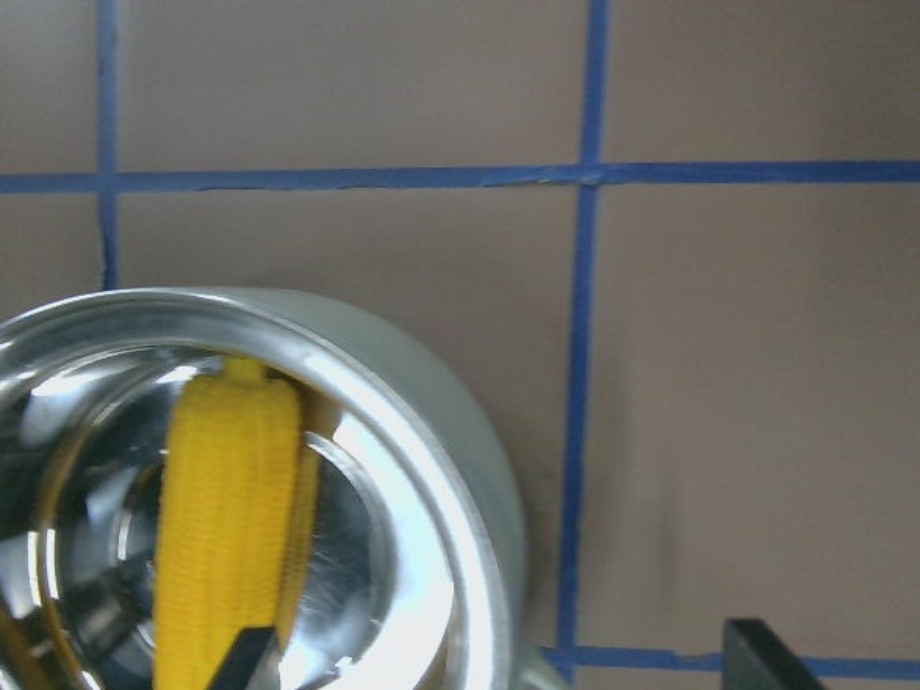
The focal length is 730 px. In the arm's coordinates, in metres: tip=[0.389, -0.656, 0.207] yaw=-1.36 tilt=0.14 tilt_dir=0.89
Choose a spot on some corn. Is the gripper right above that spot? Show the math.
Corn: pixel (240, 488)
Where the gripper would land: (502, 565)
Gap right in the image ≈ -0.101 m
Gap up in the image ≈ 0.017 m
Image right, in the arm's axes = (cos(yaw), sin(yaw)) = (cos(-1.36), sin(-1.36)) = (0.209, -0.978)
Image up, in the arm's axes = (-sin(yaw), cos(yaw)) = (0.978, 0.209)
Move = gap right · image right + gap up · image up = -0.101 · (0.209, -0.978) + 0.017 · (0.978, 0.209) = (-0.004, 0.102) m
Goal = tip + move = (0.389, -0.656) + (-0.004, 0.102) = (0.385, -0.554) m
Length of the move = √((-0.004)² + 0.102²) = 0.102 m
Lined up (within 0.02 m)? 0.102 ≥ 0.02, so no
